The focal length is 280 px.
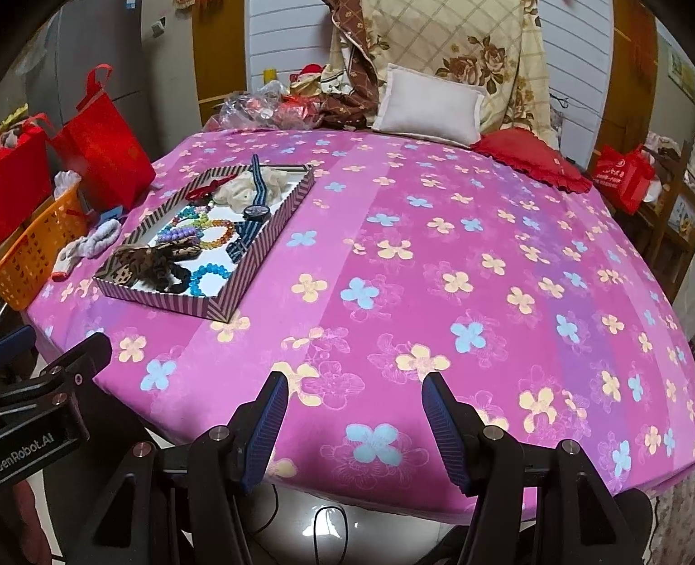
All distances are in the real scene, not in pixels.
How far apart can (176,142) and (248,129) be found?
40.42 inches

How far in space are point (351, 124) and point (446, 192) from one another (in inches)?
26.55

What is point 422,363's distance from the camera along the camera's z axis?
8.98 inches

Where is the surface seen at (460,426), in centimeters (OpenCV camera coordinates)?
(3.5, 4.4, 7.3)

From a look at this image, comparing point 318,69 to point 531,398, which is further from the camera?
point 318,69

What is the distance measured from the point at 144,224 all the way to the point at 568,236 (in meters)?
0.749

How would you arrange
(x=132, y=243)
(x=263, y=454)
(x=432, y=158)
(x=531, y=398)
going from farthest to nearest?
(x=432, y=158)
(x=132, y=243)
(x=531, y=398)
(x=263, y=454)

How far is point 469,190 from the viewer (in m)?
0.503

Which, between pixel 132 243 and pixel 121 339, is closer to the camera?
pixel 121 339

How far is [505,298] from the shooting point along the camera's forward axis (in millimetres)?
287

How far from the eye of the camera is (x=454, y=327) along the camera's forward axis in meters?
0.257

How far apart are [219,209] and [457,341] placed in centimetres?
40.8

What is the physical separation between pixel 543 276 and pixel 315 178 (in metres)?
0.425

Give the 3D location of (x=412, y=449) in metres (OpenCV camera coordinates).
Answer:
(0.048, 0.121, 0.174)

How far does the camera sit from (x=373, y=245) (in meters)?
0.350

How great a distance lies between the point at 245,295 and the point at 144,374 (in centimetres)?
13.8

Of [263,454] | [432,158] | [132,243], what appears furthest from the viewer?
[432,158]

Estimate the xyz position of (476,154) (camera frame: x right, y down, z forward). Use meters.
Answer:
(0.385, -0.396, 0.720)

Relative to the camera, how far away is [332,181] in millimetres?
497

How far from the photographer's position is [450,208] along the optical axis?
43.7 centimetres

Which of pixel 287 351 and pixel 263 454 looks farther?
pixel 287 351

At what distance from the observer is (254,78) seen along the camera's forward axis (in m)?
1.084

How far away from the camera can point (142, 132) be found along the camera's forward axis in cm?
110.3
